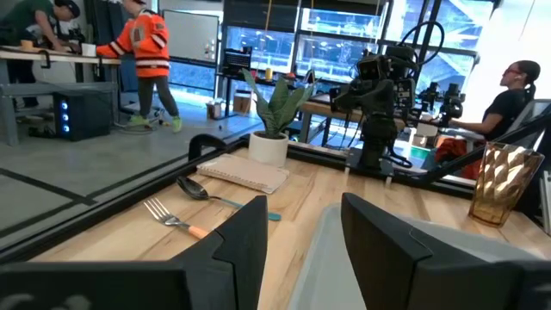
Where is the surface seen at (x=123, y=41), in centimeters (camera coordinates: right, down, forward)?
(-172.7, -129.6, 308.3)

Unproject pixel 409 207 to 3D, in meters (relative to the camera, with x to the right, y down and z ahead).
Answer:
(0.274, 0.105, 0.579)

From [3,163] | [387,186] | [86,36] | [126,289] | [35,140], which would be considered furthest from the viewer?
[86,36]

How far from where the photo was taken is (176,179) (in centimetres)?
53.5

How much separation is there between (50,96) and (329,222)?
3618mm

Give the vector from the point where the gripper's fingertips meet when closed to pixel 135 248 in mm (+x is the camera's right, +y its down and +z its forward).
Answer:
(-183, 91, 226)

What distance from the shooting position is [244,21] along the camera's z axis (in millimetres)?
4731

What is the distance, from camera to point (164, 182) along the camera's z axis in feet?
1.664

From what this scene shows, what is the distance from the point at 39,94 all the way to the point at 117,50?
903 millimetres

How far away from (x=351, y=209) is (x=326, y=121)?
325.5 centimetres

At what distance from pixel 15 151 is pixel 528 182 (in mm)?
3415

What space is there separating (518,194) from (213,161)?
0.622 meters

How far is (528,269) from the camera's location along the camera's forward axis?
0.035 m

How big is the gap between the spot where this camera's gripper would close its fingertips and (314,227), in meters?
0.359

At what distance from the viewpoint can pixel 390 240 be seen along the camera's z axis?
0.068 m

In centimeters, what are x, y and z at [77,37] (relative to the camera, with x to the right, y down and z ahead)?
(-218.1, -130.6, 298.8)

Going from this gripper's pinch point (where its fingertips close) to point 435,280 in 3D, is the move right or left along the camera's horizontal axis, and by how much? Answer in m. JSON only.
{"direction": "right", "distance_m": 0.019}

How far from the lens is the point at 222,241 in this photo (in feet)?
0.222

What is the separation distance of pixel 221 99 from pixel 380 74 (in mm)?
4725

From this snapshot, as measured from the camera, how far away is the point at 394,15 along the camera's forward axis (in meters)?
4.372

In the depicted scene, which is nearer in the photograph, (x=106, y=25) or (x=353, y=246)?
(x=353, y=246)

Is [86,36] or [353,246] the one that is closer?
[353,246]

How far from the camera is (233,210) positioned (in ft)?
1.519

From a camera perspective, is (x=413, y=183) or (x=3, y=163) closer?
(x=413, y=183)

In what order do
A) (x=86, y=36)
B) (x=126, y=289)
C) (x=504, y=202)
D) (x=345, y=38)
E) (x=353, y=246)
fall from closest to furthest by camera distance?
(x=126, y=289)
(x=353, y=246)
(x=504, y=202)
(x=86, y=36)
(x=345, y=38)

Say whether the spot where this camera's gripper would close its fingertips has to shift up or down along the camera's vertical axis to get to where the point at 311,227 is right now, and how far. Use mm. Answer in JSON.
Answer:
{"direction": "down", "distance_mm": 94}

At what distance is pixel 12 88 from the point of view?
97.81 inches
